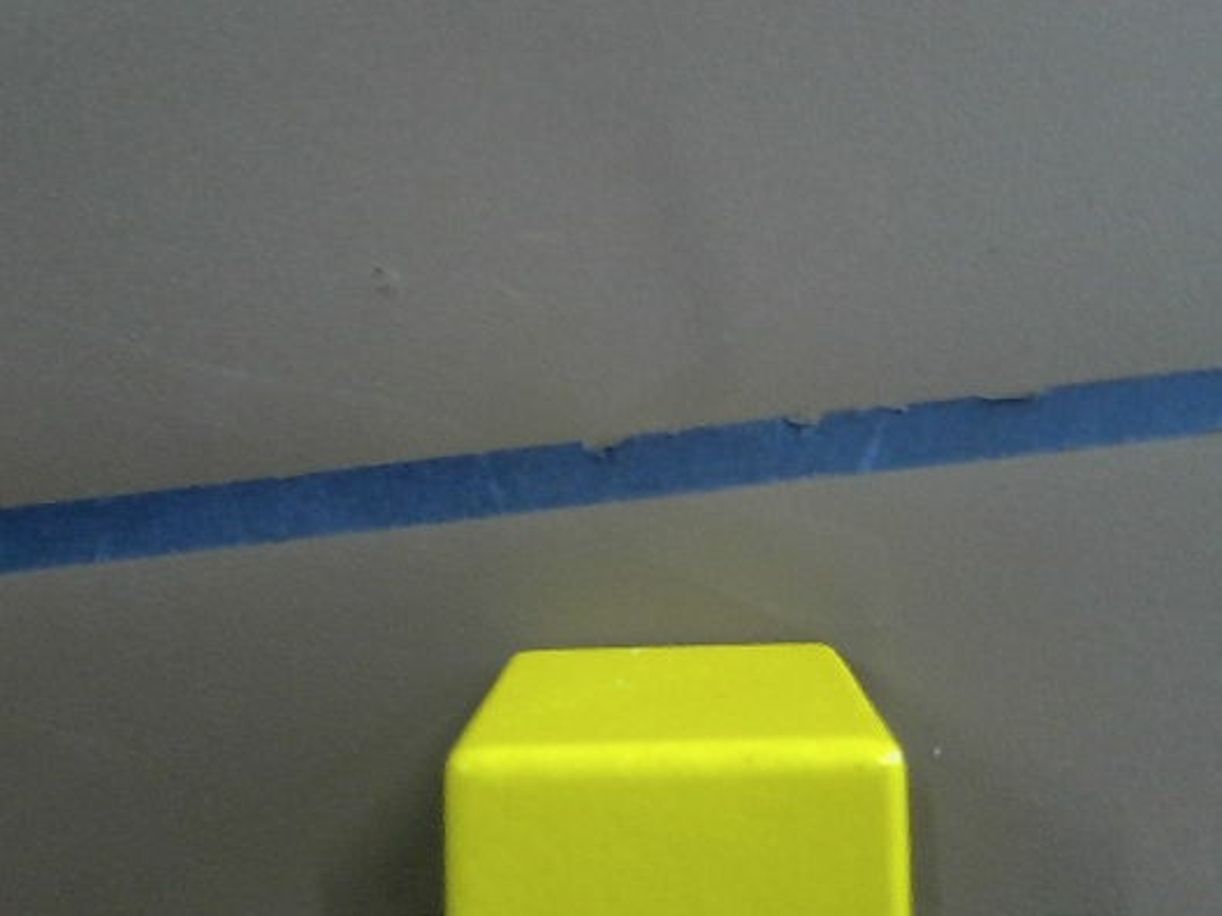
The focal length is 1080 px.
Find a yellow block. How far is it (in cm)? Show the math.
Position in the image: (655, 782)
Edge pixels: (446, 782), (905, 782)
Apparent size = 905 - 446 = 459 px
Actual size ≈ 4.9 cm
Depth = focal length * actual size / apparent size = 1080 * 4.9 / 459 = 11.5 cm
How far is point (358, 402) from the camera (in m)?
0.164
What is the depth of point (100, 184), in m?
0.165
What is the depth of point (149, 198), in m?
0.165
